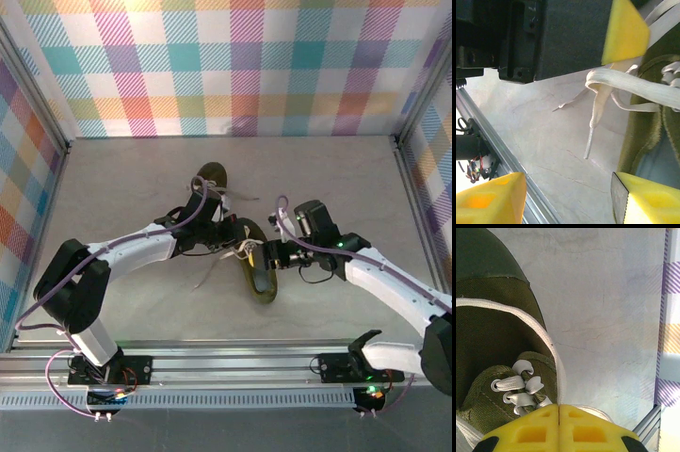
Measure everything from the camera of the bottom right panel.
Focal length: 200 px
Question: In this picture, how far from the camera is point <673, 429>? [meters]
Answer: Around 0.63 meters.

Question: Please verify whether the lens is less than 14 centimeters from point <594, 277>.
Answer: No.

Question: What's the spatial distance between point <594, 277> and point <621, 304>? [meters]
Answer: Around 0.10 meters.

